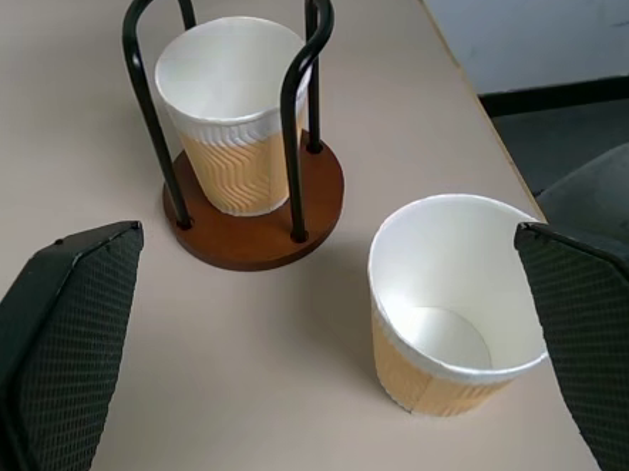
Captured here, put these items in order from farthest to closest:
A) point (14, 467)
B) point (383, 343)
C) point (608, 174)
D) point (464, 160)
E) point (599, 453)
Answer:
point (608, 174)
point (464, 160)
point (383, 343)
point (599, 453)
point (14, 467)

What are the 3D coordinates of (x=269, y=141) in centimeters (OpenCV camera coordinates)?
(-2.0, -4.2, 24.7)

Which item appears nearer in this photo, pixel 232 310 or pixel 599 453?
pixel 599 453

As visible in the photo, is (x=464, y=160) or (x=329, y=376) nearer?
(x=329, y=376)

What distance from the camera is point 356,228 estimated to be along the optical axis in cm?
31.5

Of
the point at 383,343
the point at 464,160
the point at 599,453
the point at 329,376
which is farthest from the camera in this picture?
the point at 464,160

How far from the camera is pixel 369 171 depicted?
33.7 centimetres

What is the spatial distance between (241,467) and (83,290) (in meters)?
0.195

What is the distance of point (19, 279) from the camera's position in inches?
2.79

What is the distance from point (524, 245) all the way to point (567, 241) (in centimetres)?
1.3

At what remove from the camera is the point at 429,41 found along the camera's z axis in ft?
1.324

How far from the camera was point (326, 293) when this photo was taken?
29.3cm

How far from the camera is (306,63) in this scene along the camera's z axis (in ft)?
0.699

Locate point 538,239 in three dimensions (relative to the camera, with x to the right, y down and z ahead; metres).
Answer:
(0.038, 0.001, 0.100)

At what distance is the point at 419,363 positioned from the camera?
0.198 m

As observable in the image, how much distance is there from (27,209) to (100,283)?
0.876 ft

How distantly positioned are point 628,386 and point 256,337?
21.4 cm

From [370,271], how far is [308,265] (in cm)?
10.0

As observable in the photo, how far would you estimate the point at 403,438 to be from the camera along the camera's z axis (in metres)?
0.255

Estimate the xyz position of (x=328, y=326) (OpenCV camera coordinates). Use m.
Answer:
(0.006, 0.045, 0.283)

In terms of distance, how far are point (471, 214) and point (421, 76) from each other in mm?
186

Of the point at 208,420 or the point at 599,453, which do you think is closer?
the point at 599,453

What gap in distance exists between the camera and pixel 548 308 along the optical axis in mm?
99
